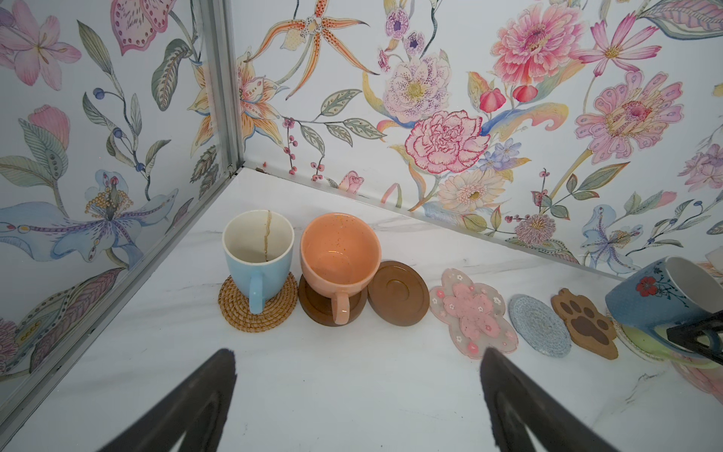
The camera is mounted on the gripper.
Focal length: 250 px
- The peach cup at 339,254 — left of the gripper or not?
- yep
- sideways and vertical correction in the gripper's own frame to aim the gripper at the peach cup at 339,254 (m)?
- left 0.027 metres, down 0.155 metres
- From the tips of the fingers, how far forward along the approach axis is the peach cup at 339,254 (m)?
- around 0.301 metres
